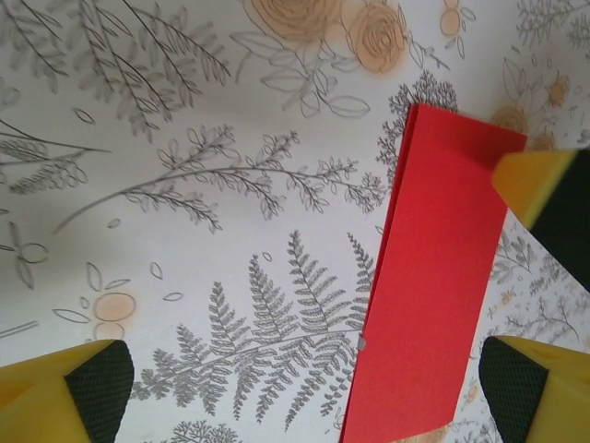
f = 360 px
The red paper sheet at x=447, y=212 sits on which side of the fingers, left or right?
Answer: In the photo, the red paper sheet at x=447, y=212 is found to the right of the gripper.
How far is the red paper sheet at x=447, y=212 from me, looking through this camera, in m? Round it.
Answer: In camera coordinates, the red paper sheet at x=447, y=212 has a depth of 0.19 m.
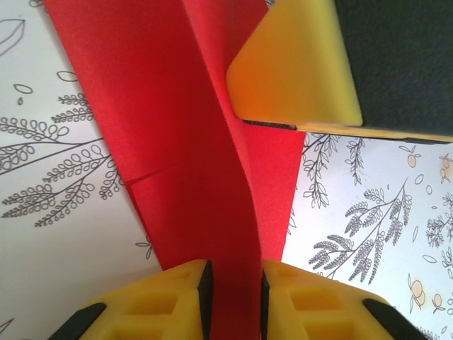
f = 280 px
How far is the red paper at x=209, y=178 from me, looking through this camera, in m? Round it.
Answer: In camera coordinates, the red paper at x=209, y=178 has a depth of 0.10 m.
